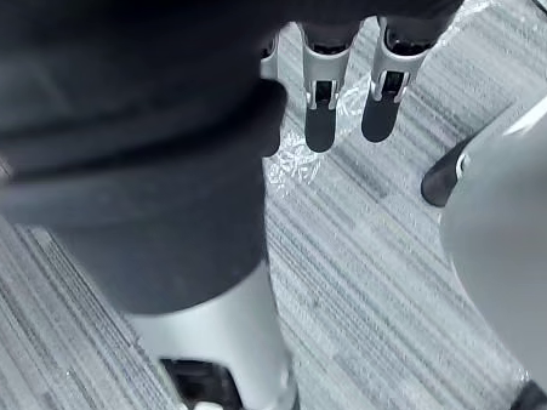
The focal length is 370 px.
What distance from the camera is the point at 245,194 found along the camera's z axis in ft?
0.201

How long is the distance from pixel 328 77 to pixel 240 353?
12.2cm

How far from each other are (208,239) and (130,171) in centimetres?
1.7

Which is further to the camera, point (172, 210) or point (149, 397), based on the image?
point (149, 397)

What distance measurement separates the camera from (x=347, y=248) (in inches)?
21.50

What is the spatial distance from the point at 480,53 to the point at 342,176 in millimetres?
264

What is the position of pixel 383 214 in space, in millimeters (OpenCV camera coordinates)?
(164, 14, 540)

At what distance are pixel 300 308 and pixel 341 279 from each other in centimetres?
7.8

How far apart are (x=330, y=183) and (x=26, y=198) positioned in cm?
53.1

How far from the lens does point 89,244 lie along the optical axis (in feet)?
0.199

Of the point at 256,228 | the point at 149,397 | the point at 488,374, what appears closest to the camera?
the point at 256,228

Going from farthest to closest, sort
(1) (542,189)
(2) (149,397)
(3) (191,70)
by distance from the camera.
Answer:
1. (2) (149,397)
2. (1) (542,189)
3. (3) (191,70)

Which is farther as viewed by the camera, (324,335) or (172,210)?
(324,335)

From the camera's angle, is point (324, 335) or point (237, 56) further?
point (324, 335)

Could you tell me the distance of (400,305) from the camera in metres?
0.512

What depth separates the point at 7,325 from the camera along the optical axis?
27.62 inches

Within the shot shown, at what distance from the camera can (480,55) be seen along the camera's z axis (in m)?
0.541

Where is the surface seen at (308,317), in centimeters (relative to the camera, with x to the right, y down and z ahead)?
(5.4, 17.0, 54.5)

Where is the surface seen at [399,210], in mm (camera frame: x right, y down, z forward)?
(186, 8, 534)

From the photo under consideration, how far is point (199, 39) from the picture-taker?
47 mm

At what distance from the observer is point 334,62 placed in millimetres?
149

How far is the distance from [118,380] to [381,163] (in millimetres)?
565

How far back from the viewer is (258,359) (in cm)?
7.7
